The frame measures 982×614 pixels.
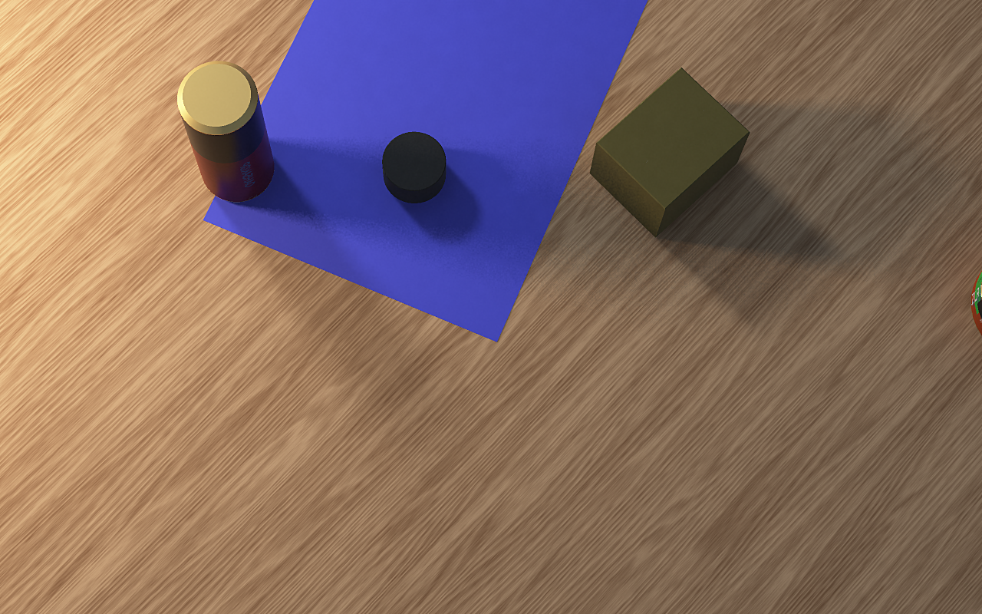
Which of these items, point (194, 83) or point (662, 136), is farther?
point (662, 136)

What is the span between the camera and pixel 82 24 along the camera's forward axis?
4.432 feet

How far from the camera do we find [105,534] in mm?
1238

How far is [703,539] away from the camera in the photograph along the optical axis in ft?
4.10

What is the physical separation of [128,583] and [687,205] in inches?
18.72

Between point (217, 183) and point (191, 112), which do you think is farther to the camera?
point (217, 183)

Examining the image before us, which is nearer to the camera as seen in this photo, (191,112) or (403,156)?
(191,112)

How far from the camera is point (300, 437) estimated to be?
1262 mm

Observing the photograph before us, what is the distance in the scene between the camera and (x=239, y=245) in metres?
1.30

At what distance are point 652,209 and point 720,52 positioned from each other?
15.9 centimetres

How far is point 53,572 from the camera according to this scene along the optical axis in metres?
1.23

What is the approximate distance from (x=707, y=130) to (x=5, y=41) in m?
0.52

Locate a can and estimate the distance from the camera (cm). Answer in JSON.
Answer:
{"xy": [226, 130], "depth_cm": 118.7}

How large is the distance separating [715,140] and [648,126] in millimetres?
48

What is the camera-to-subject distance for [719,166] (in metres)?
1.29

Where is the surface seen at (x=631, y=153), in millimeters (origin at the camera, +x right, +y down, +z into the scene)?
(98, -107, 1267)

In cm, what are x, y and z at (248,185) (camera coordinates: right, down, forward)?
(-17.2, -8.6, 128.3)

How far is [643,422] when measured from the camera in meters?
1.27
